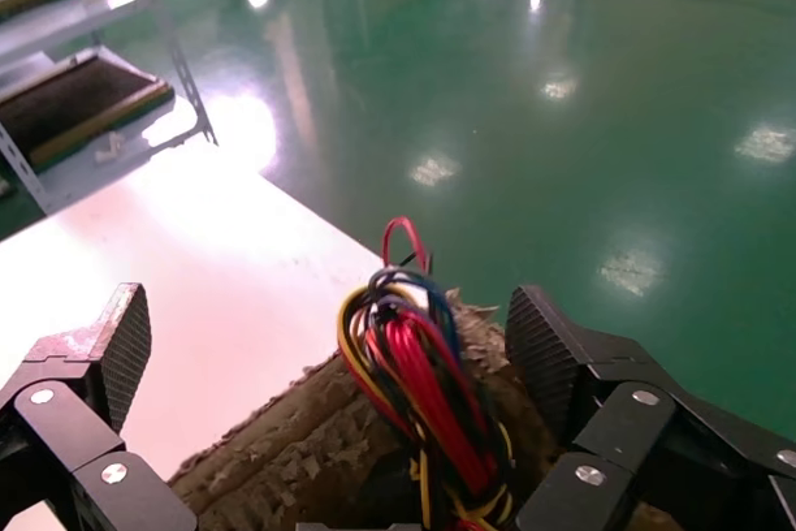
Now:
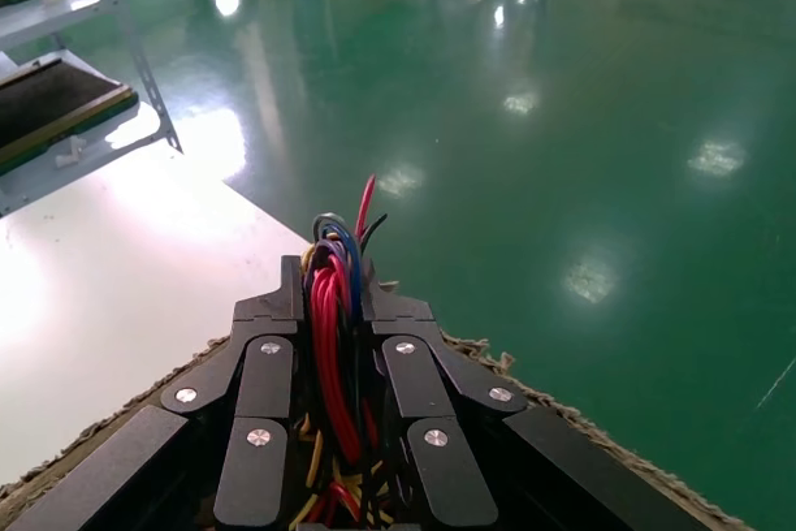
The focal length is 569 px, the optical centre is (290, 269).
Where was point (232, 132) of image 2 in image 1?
[265, 124]
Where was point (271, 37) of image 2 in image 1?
[302, 27]
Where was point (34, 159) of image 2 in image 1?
[73, 155]
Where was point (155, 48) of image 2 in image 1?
[189, 43]
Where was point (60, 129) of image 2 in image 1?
[99, 125]
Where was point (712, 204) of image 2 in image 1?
[766, 193]
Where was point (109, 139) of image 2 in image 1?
[147, 135]
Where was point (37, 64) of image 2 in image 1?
[74, 61]
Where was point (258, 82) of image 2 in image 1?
[289, 73]
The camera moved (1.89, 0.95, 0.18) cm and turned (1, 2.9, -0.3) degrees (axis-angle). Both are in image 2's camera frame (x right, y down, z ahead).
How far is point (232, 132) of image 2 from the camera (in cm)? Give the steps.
In image 1: (265, 124)
Lens distortion: small
Corrected for the turn = (265, 124) rotated by (-1, -2.9, 0.3) degrees = (237, 134)
Disparity in x = 237 - 232 = 5 px, too small to triangulate
Depth by eye ≈ 248.0 cm
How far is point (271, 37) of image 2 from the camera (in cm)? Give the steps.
In image 1: (302, 27)
Lens distortion: small
Corrected for the turn = (302, 27) rotated by (-1, -2.9, 0.3) degrees = (274, 39)
Disparity in x = 274 - 271 = 3 px, too small to triangulate
Depth by eye ≈ 312.5 cm
